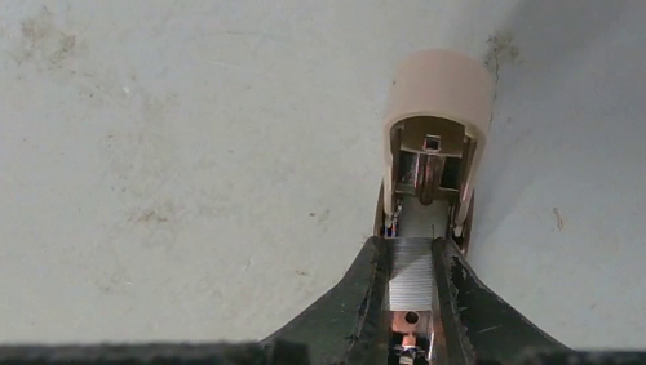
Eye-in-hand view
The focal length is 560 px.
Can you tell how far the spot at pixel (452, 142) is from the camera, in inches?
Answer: 4.6 inches from the camera.
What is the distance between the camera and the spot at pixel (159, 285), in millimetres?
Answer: 197 millimetres or so.
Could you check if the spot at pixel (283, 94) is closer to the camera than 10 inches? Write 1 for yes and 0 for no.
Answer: 1
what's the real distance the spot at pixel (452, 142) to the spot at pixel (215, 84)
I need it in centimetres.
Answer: I get 9.7 centimetres.
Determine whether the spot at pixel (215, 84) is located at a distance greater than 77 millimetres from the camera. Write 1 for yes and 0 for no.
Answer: 1
